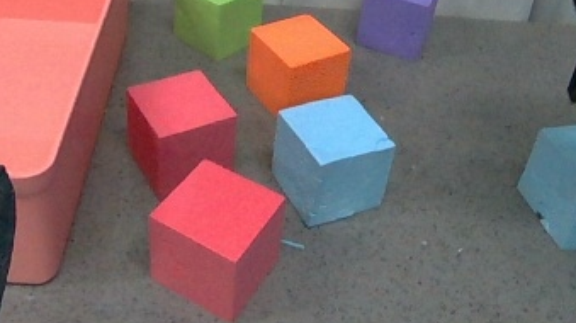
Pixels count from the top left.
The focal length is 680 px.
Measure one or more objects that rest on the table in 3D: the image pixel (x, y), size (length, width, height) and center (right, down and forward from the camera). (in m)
- pink object: [214, 238], [0.063, 0.058, 0.059], [-0.042, 0.052, 0.420] m

